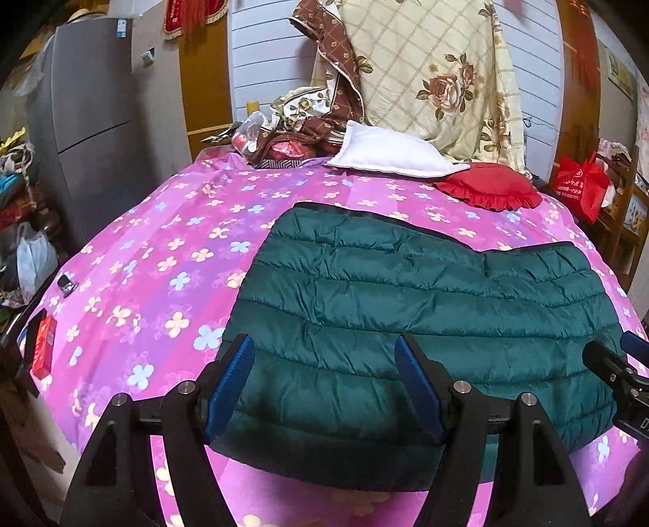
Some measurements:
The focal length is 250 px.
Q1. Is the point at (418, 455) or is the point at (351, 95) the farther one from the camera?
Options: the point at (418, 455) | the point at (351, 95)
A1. the point at (351, 95)

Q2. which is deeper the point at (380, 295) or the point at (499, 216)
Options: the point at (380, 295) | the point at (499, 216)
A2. the point at (499, 216)

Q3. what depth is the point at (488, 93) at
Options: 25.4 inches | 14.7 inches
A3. 25.4 inches

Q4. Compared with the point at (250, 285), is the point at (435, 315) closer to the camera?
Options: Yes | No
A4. Yes

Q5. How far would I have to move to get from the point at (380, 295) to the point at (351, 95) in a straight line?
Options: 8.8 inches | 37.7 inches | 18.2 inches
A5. 37.7 inches

